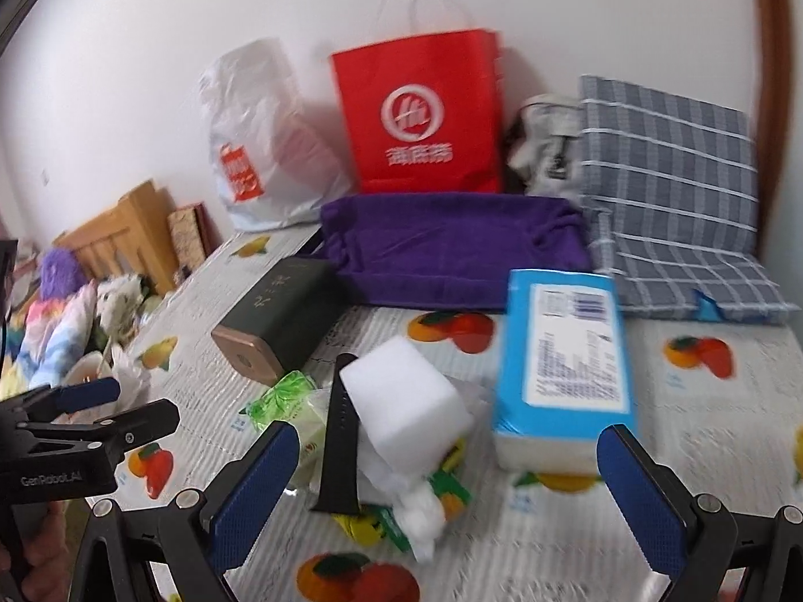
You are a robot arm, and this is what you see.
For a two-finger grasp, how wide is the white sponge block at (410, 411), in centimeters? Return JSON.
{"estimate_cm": 5.1}
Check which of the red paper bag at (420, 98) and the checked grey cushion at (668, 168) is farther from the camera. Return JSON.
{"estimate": "red paper bag"}
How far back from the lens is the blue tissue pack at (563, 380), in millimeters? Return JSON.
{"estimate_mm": 215}
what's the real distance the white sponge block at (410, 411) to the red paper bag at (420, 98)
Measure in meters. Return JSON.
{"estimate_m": 0.434}
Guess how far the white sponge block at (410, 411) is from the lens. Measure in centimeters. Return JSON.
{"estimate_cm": 17.2}
